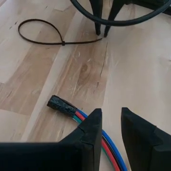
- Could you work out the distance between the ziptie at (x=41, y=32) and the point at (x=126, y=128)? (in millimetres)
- approximately 243 millimetres
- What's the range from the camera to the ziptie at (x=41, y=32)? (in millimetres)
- approximately 276 millimetres
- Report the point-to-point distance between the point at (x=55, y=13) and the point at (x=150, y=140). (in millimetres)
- approximately 313 millimetres
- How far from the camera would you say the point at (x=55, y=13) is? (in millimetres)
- approximately 312 millimetres
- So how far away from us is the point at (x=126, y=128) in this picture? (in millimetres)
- approximately 89 millimetres
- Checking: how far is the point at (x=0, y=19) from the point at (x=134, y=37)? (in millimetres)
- approximately 251 millimetres
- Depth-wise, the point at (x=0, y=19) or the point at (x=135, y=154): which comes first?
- the point at (x=135, y=154)
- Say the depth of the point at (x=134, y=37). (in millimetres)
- approximately 312 millimetres
